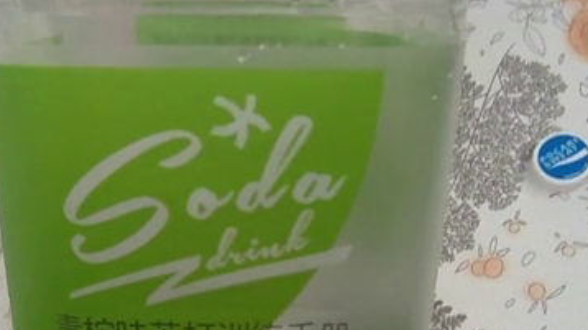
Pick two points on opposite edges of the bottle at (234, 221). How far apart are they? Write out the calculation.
Actual span ≈ 5.1 cm
Opposite edges: (0, 221), (441, 221)
Span in the image = 441 − 0 = 441 px
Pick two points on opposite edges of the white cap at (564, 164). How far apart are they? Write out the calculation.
Actual span ≈ 3.0 cm
Opposite edges: (550, 135), (576, 187)
Span in the image = √((576 − 550)² + (187 − 135)²) = 58 px
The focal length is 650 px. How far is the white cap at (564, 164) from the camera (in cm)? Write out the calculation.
Distance = focal length × actual span ÷ span in the image = 650 × 3.0 ÷ 58 = 33.6 cm
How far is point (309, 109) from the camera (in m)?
0.07
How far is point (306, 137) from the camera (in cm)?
6.6
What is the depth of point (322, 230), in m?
0.07
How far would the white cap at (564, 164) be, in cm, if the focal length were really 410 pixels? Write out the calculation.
Distance = focal length × actual span ÷ span in the image = 410 × 3.0 ÷ 58 = 21.2 cm
